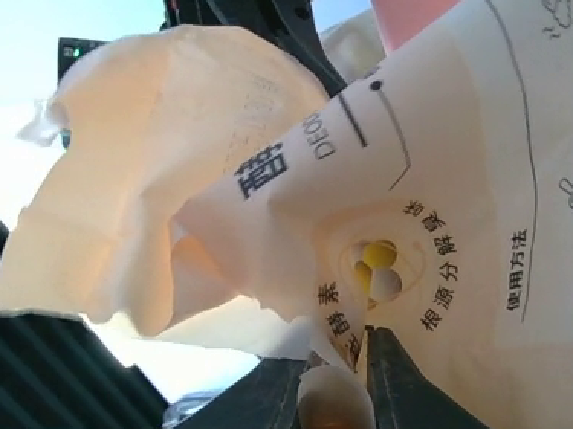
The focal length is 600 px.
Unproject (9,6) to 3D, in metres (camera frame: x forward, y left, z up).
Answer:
(0.945, 0.402, 0.303)

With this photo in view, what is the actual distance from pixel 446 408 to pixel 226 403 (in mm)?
33

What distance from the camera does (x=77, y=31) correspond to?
3.135 ft

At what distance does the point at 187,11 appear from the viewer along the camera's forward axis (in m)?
0.288

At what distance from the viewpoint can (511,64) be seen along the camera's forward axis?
145 mm

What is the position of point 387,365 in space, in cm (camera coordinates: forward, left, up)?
(10.4, -1.8, -2.7)

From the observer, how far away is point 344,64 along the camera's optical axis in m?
0.724

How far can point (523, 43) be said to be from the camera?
0.478ft

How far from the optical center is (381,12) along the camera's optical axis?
0.308m

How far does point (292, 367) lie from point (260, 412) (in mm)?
21

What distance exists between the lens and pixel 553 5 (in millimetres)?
147

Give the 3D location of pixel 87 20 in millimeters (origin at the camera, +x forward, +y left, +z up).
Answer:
(952, 294, 289)

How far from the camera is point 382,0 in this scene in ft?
1.001

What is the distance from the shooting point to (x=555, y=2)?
14.7 centimetres
